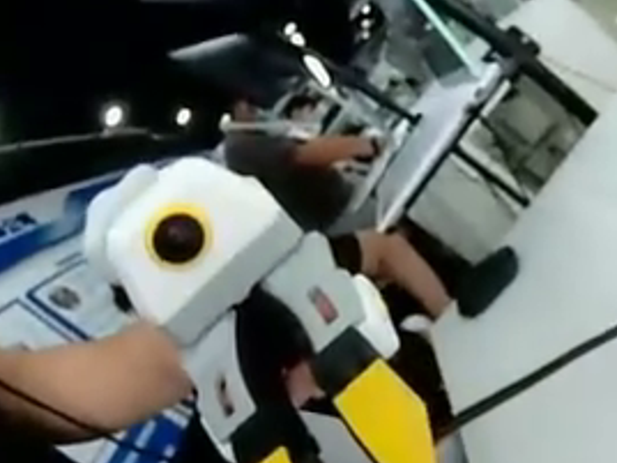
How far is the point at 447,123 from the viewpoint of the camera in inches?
24.74

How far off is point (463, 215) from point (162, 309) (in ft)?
4.885

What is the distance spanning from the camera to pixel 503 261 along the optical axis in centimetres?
52.2

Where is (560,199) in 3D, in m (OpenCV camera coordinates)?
(0.298, -0.048, 0.530)

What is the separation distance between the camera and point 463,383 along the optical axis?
467mm

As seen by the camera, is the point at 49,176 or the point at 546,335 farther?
the point at 49,176

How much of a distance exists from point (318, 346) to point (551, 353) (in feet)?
0.909

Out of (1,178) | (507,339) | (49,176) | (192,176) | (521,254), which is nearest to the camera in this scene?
(192,176)

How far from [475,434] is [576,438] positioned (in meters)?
0.129

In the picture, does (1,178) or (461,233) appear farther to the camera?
(1,178)

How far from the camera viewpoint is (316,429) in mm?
411

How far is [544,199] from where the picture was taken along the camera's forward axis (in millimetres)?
571

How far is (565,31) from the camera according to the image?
1590 millimetres

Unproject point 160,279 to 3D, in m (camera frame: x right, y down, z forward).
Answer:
(-0.056, 0.017, 0.179)

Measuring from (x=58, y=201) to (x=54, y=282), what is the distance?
709 millimetres

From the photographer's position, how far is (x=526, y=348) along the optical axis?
402 millimetres

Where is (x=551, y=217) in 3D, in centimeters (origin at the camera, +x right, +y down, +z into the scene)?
(28.1, -2.4, 52.2)

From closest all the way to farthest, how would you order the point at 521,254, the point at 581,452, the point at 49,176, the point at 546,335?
the point at 581,452, the point at 546,335, the point at 521,254, the point at 49,176

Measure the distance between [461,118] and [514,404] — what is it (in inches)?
14.17

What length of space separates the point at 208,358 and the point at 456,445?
320 mm

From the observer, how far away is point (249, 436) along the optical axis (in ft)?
0.537

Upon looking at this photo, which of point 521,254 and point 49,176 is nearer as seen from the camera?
point 521,254

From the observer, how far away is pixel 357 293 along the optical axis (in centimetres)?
18.8
